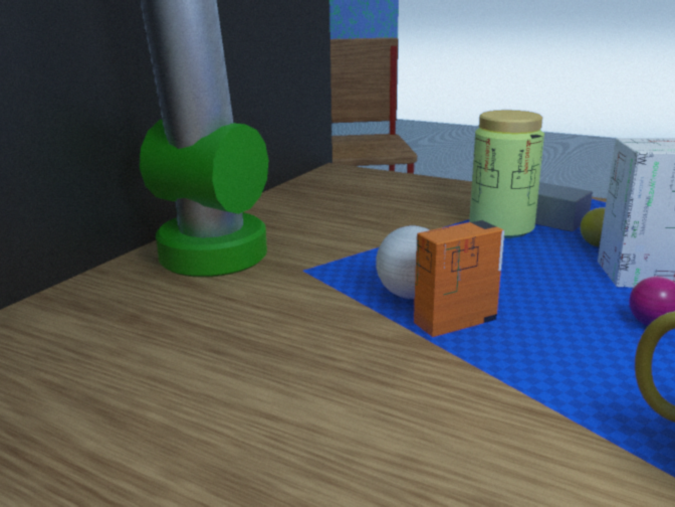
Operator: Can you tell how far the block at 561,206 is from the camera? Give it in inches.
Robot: Estimated at 30.0 inches.
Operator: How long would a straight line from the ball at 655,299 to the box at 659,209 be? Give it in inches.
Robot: Roughly 4.1 inches in a straight line.
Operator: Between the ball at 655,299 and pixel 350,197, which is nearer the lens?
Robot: The ball at 655,299 is nearer.
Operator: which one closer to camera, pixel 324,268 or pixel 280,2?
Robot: It looks like pixel 324,268 is nearer.
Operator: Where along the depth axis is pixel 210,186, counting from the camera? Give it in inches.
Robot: Estimated at 24.4 inches.
